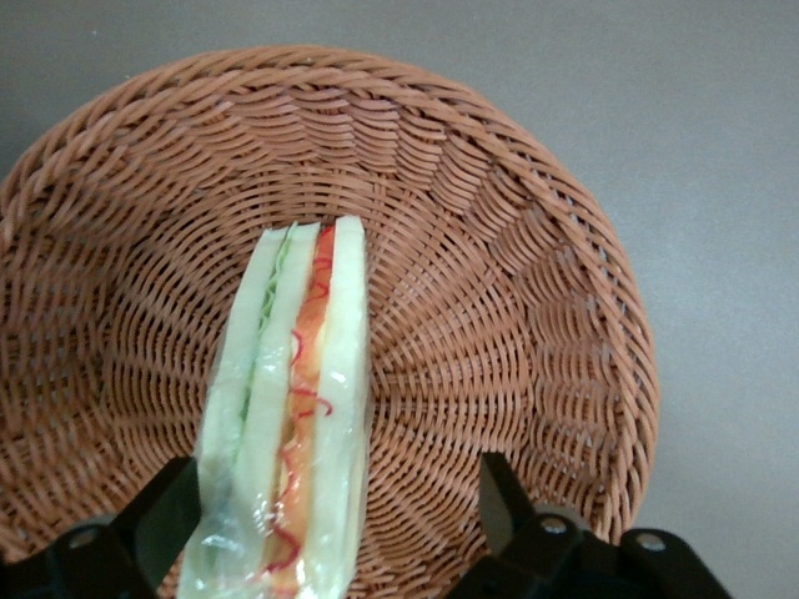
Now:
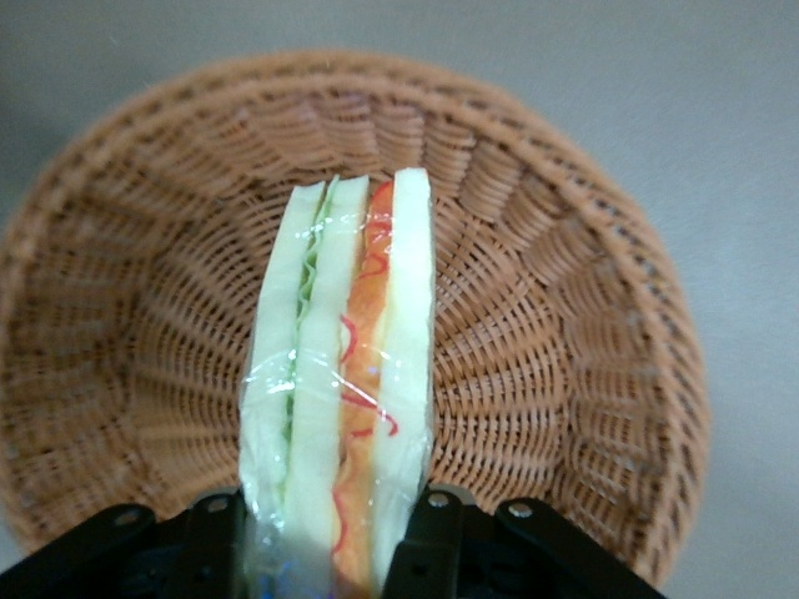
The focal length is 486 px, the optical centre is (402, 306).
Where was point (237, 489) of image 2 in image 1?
on the gripper
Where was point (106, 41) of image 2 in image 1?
[85, 32]
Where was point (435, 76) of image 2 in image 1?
[408, 74]
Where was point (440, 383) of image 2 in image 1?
[412, 367]
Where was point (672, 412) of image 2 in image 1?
[626, 388]
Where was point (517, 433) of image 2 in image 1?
[485, 416]
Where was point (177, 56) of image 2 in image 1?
[158, 49]
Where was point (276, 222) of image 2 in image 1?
[255, 214]
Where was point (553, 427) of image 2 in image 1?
[519, 410]
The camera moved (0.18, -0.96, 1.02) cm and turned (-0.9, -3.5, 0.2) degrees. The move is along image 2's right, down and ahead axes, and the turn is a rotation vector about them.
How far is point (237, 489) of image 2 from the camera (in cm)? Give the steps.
Match in image 1: it moves with the camera, so can't triangulate
Depth by eye ~ 12.3 cm
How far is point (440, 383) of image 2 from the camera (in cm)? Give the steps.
Match in image 1: (412, 367)
Lens distortion: small
Corrected for the turn = (412, 367) rotated by (0.9, 3.5, -0.2) degrees = (442, 359)
Disparity in y = 359 - 383 = -24 px
Pixels from centre = 359 - 306 = 53 px
Depth = (focal length * move down - pixels from centre * move ahead) / disparity = (486 * (-0.96) - 53 * 1.02) / (-24) = (-466.56 - 54.06) / (-24) = -520.62 / (-24) = 21.7 cm
